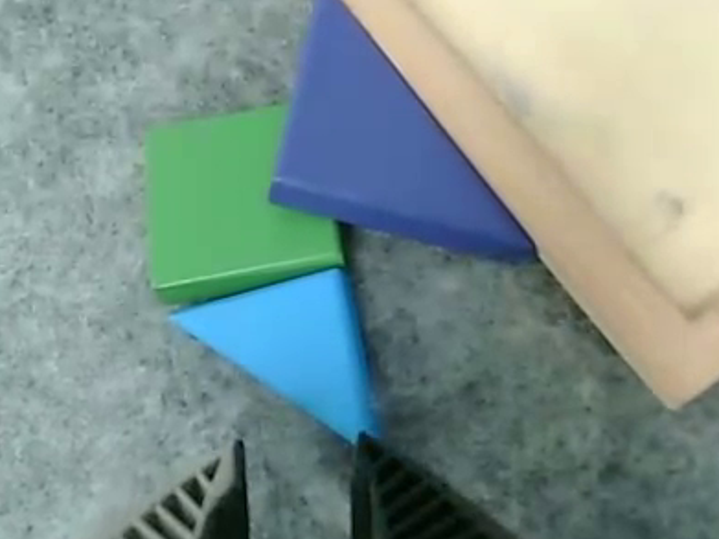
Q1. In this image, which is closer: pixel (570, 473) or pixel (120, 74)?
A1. pixel (570, 473)

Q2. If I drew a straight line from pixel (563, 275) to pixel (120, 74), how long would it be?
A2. 0.102 m

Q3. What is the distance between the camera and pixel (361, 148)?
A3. 0.141 m

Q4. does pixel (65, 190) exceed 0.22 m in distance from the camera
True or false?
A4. false

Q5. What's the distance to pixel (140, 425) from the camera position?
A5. 0.147 m

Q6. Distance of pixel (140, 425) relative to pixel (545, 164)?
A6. 0.083 m

